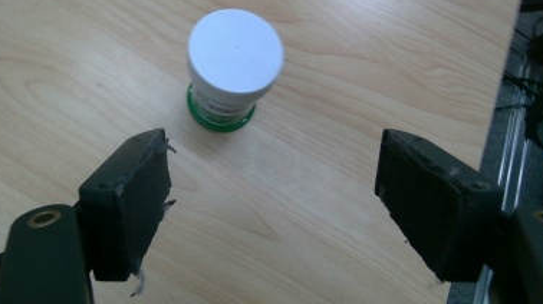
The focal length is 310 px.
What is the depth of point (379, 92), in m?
0.20
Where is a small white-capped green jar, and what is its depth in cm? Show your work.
Pixel: (233, 68)
Edges: (189, 69), (279, 71)
Apparent span = sqrt((279 - 189)^2 + (71 - 69)^2) = 90 px
Physical span: about 3.7 cm
Depth = focal length * physical span / apparent span = 310 * 3.7 / 90 = 12.7 cm
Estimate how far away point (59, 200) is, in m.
0.15
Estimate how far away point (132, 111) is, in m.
0.17
